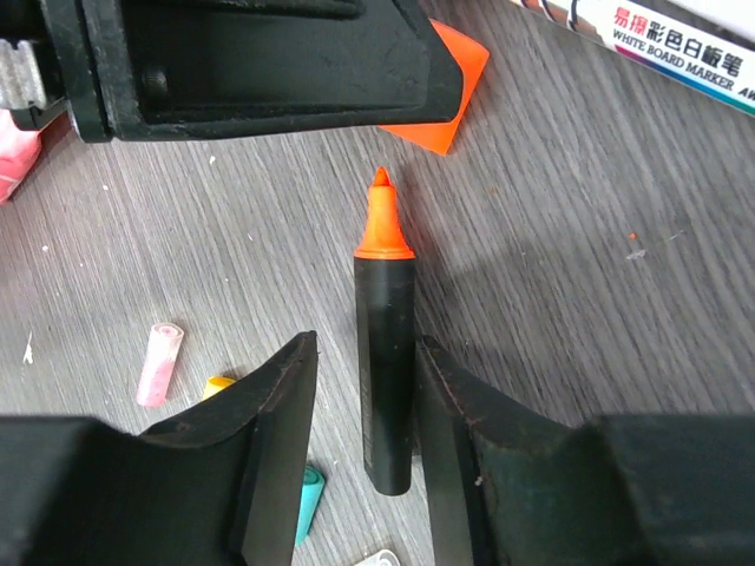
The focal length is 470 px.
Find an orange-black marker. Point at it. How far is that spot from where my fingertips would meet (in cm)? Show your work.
Where the fingertips would meet: pixel (364, 343), depth ≈ 14.9 cm
Orange-black marker: pixel (383, 258), depth ≈ 13.1 cm
Ahead = object depth − fingertip depth = 13.1 − 14.9 = -1.8 cm
Right of the fingertips ≈ 0.6 cm
Down from the fingertips ≈ -2.6 cm
Distance = √(ahead² + right² + down²) = √((-1.8)² + 0.6² + (-2.6)²) = 3.2 cm
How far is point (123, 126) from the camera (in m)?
0.079
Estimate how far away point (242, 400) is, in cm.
8.9
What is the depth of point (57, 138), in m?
0.236
